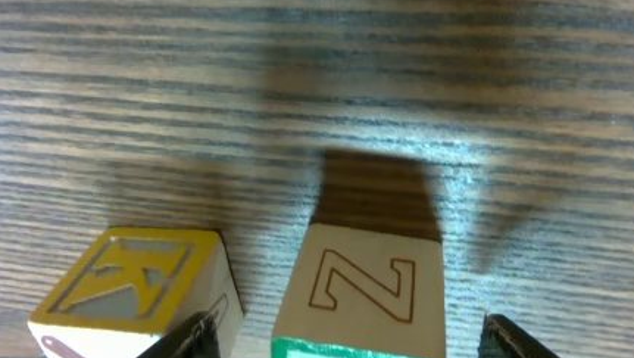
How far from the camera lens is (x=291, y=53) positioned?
8.5cm

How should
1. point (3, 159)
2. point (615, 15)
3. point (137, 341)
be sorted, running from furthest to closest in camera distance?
point (3, 159) → point (137, 341) → point (615, 15)

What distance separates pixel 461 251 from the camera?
102mm

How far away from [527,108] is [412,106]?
0.066ft

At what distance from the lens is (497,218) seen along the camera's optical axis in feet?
0.313

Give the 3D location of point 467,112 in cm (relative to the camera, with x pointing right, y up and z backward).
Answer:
(2.7, 1.2, -8.4)

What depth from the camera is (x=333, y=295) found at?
89 millimetres

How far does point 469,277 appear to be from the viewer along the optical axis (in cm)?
10.6

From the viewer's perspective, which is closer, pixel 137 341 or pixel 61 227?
pixel 137 341

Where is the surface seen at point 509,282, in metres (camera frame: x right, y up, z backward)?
(0.043, -0.023, -0.104)

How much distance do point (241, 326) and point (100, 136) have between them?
5.9cm

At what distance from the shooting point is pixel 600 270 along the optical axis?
0.320ft

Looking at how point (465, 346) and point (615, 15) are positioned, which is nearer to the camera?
point (615, 15)

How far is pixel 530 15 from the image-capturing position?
0.240 feet

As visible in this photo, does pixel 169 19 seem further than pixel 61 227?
No

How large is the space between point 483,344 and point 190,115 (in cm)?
7.5

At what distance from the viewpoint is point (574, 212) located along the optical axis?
0.091m

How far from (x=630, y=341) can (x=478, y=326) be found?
0.034 metres

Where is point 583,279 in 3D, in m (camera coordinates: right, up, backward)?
(0.057, -0.022, -0.100)

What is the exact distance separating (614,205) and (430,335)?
0.144 feet

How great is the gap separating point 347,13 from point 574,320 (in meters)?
0.085

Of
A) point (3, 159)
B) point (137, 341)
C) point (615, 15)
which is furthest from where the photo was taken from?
point (3, 159)

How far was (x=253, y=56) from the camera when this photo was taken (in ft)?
0.285
